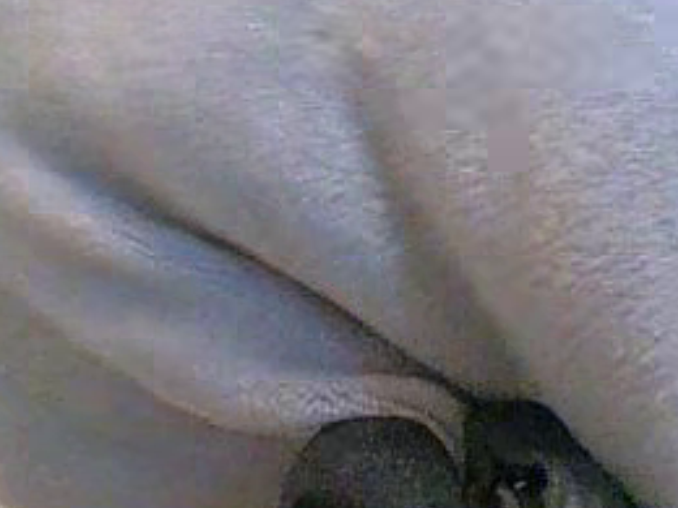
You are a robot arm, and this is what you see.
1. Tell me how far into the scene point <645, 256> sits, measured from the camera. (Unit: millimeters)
73 mm
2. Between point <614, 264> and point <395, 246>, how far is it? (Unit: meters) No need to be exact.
0.02 m
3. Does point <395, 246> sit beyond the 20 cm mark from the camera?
nope
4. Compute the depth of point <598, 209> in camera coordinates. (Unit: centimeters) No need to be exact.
8 cm
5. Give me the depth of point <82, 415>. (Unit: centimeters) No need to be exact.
12 cm
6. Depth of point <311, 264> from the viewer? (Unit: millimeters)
91 mm
